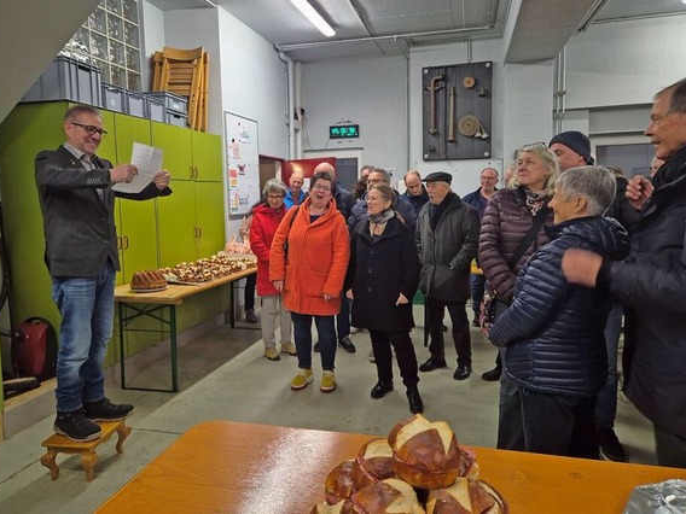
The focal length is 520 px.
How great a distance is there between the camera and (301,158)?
26.5ft

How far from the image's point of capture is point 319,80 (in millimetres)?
8075

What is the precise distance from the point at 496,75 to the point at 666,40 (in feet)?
6.72

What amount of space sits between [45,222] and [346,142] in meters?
5.86

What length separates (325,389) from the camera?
3758mm

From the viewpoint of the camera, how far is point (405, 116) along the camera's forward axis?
7759 mm

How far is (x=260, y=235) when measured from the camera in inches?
177

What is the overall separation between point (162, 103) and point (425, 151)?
157 inches

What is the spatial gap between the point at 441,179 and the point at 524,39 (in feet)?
9.40

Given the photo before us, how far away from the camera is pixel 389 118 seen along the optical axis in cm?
784

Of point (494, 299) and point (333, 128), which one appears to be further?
point (333, 128)

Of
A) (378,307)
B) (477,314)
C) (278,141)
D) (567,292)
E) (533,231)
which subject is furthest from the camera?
(278,141)

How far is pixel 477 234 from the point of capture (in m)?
3.77

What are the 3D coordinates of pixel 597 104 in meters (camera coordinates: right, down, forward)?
(3.35, -2.01, 6.80)

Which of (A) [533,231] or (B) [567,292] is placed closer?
(B) [567,292]

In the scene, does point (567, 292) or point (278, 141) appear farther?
point (278, 141)

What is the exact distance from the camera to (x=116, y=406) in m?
2.95

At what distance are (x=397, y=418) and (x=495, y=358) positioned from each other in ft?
4.89

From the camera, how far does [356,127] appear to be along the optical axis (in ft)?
26.2

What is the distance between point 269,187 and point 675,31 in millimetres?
5579

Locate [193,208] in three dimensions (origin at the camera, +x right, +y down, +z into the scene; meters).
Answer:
(-1.46, -0.48, 5.10)

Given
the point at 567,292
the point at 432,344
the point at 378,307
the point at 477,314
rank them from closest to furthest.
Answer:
1. the point at 567,292
2. the point at 378,307
3. the point at 432,344
4. the point at 477,314

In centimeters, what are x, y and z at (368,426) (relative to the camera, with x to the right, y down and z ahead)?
(16, 105, 320)
